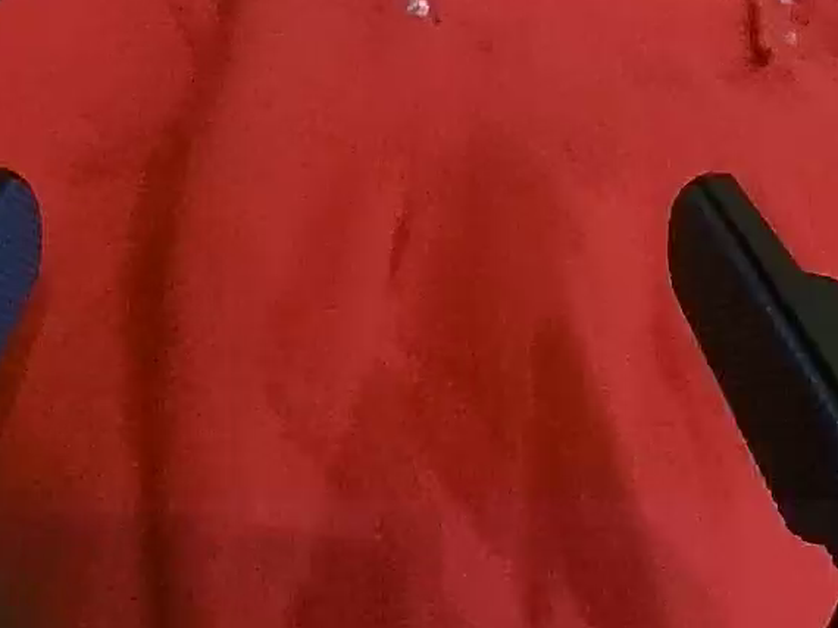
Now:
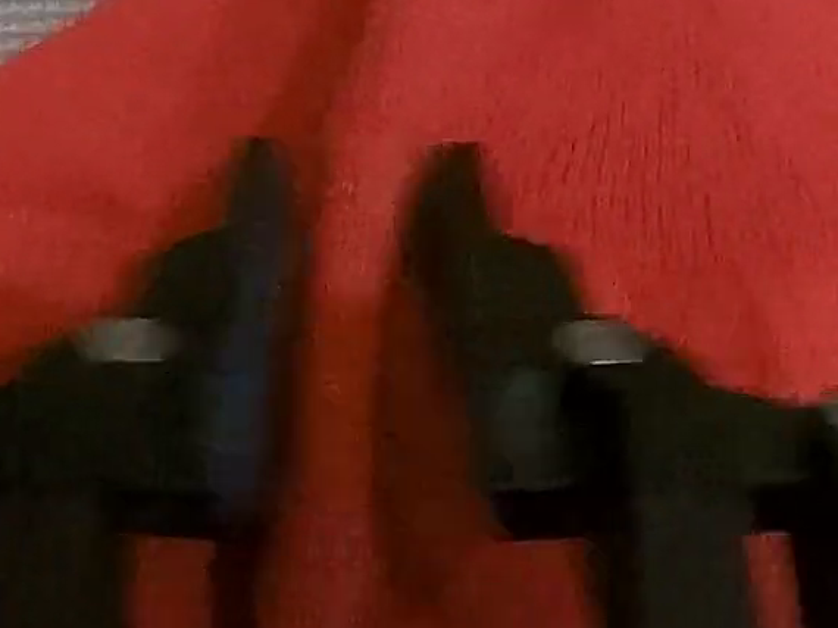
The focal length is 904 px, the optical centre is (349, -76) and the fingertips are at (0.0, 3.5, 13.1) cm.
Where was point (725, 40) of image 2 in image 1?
[468, 49]
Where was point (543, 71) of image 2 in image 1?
[316, 70]
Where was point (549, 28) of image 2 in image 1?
[319, 36]
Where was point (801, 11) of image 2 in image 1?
[536, 27]
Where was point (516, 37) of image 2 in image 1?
[293, 43]
